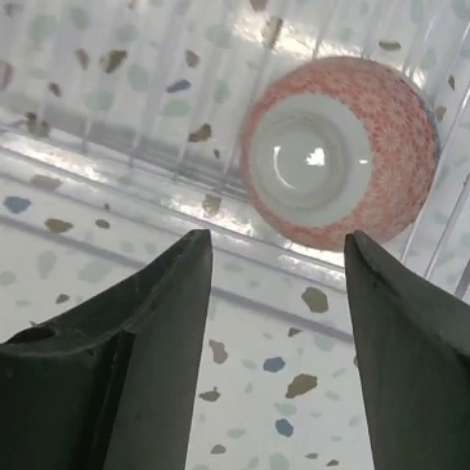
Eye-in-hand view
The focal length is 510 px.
Is the dish rack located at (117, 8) within a radius of 500 millimeters around the gripper fingertips? Return a boolean.
True

